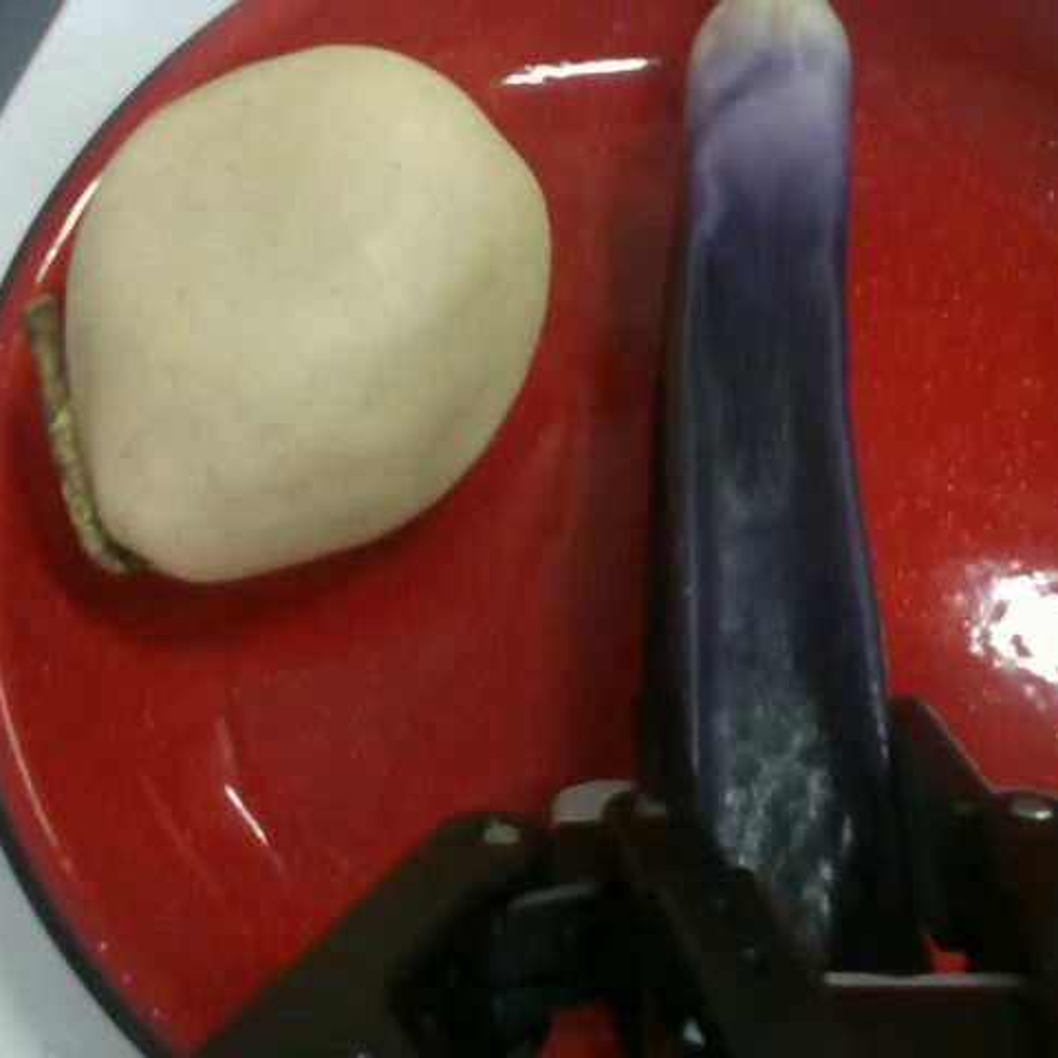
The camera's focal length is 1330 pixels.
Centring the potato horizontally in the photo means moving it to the right.
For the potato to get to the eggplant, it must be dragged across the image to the right.
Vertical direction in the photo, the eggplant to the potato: up.
